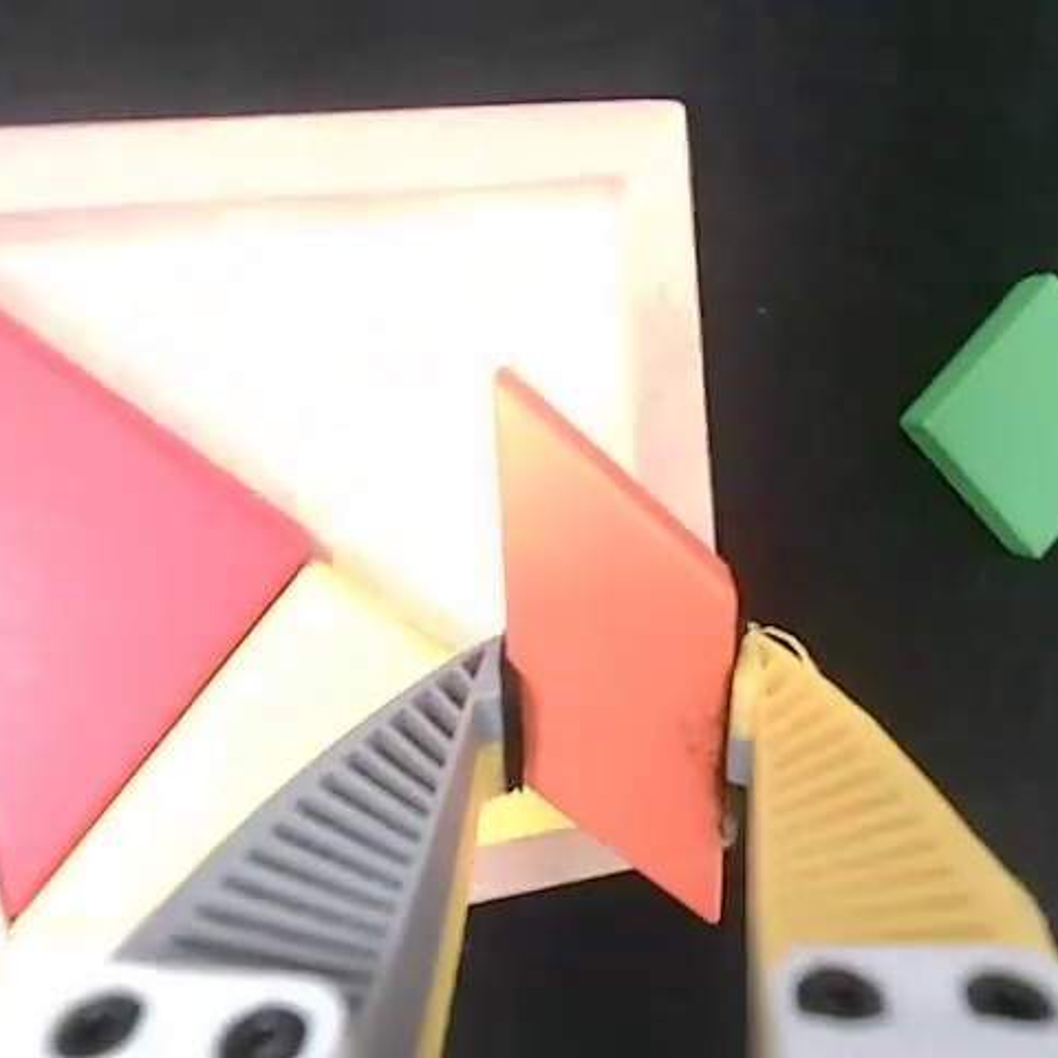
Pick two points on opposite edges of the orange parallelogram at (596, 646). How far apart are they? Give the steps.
True size ≈ 3.0 cm
Edges: (505, 650), (737, 640)
Size in the image = √((737 - 505)² + (650 - 640)²) = 232 px
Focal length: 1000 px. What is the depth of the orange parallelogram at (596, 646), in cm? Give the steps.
Distance = focal length × true size / size in the image = 1000 × 3.0 / 232 = 12.9 cm
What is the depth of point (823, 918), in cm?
8.5
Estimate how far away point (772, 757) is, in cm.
10.9
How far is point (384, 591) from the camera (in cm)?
15.8
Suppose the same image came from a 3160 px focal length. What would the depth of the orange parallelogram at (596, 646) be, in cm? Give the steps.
Distance = focal length × true size / size in the image = 3160 × 3.0 / 232 = 40.9 cm
